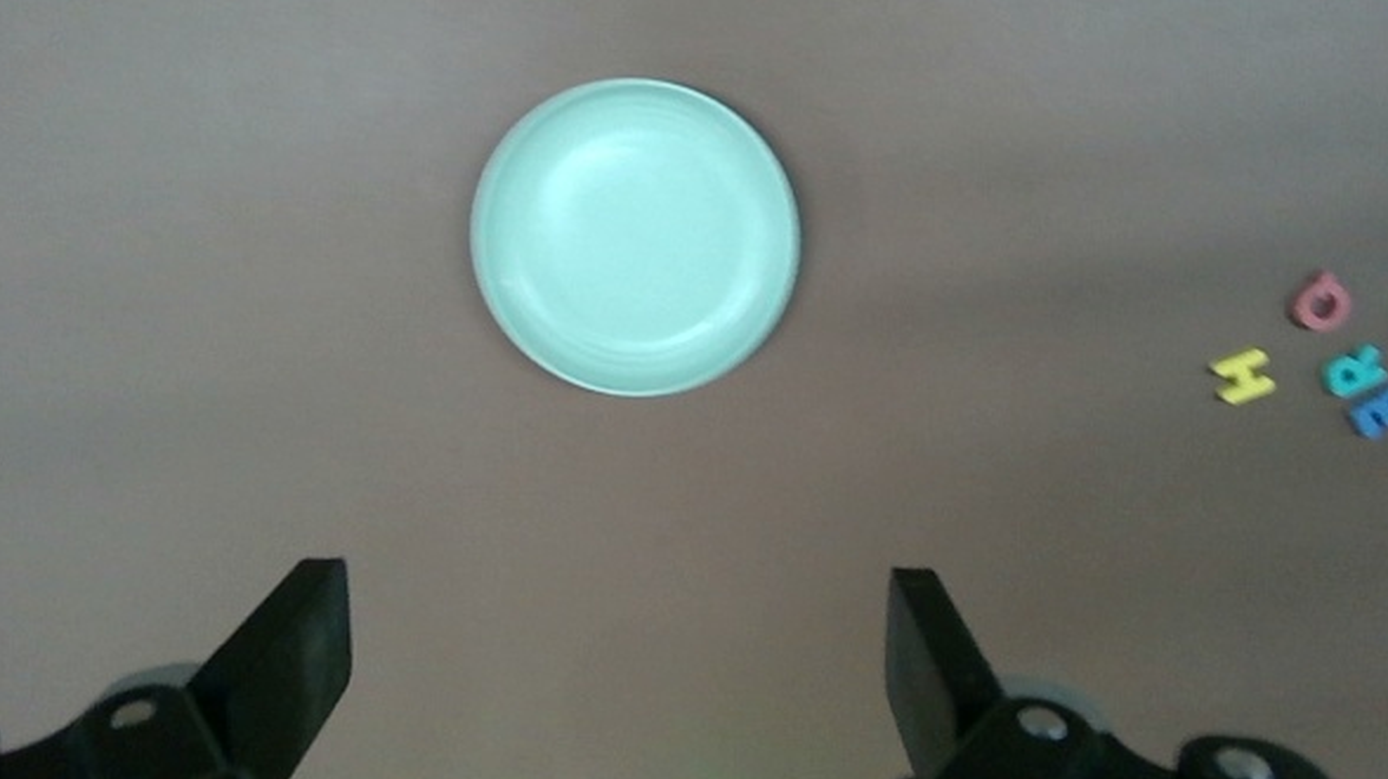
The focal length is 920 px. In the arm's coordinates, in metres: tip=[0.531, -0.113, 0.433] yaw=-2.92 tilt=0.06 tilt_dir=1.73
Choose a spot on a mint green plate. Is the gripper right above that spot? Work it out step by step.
Mint green plate: at (636, 239)
Going straight down, the gripper lands at: (664, 262)
Gap right in the image: about -0.018 m
Gap up in the image: about 0.015 m
Image right, in the arm's axes = (cos(yaw), sin(yaw)) = (cos(-2.92), sin(-2.92)) = (-0.976, -0.220)
Image up, in the arm's axes = (-sin(yaw), cos(yaw)) = (0.220, -0.976)
Move = gap right * image right + gap up * image up = -0.018 * (-0.976, -0.220) + 0.015 * (0.220, -0.976) = (0.021, -0.011) m
New position = tip + move = (0.531, -0.113) + (0.021, -0.011) = (0.552, -0.124) m
Length of the move = sqrt(0.021^2 + (-0.011)^2) = 0.024 m
Lined up (within 0.02 m)? 0.024 >= 0.02, so no
